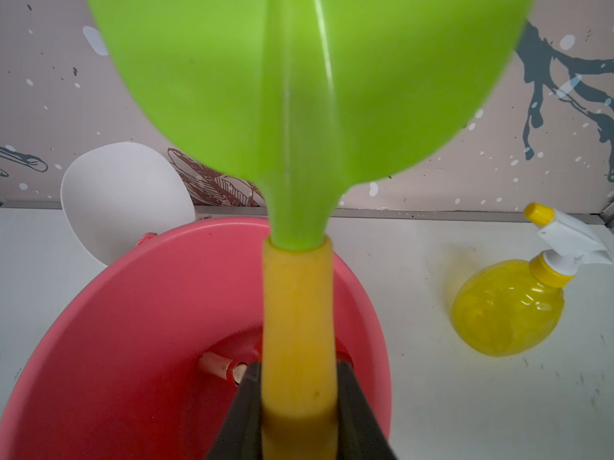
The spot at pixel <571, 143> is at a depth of 17.1 inches.
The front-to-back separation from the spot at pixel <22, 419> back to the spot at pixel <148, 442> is 3.0 inches.
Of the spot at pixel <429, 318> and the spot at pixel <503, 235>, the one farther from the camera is the spot at pixel <503, 235>.
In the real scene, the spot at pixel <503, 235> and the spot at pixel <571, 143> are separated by 7.1 inches, point to point.
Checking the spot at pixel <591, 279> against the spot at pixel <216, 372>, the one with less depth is the spot at pixel <216, 372>.
